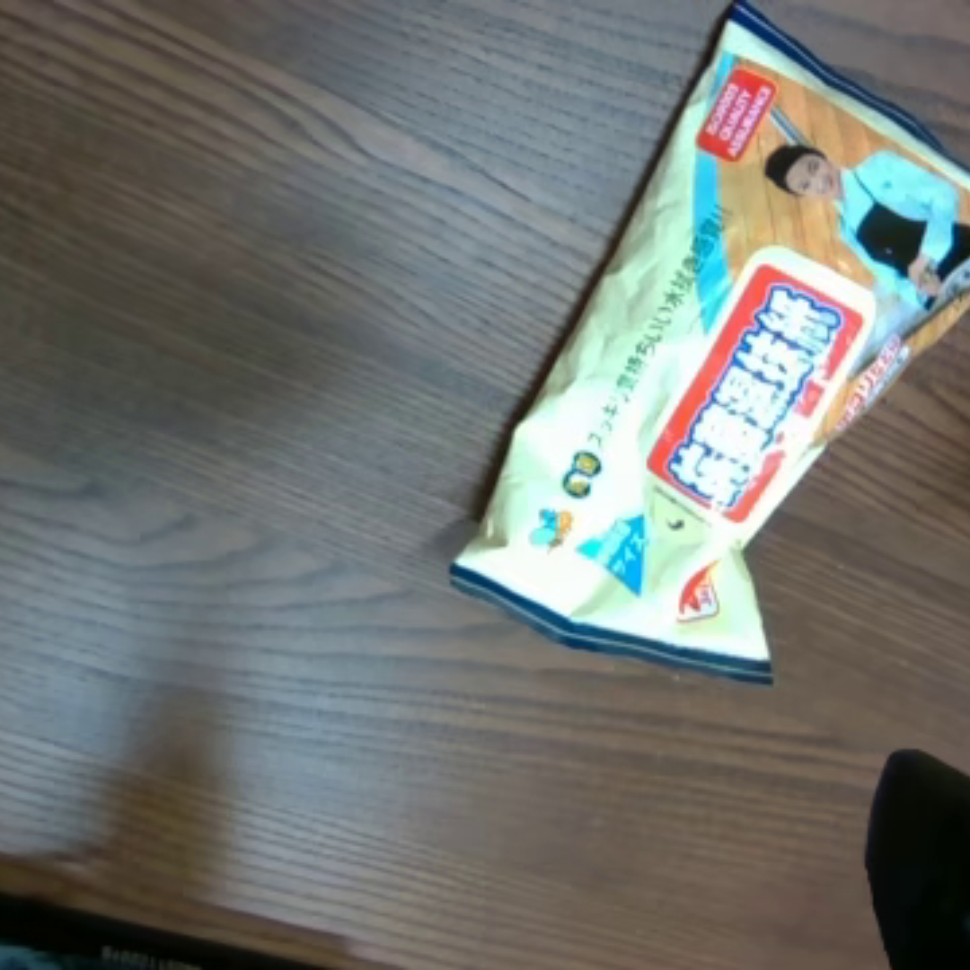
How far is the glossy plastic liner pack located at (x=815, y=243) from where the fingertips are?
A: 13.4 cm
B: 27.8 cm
B
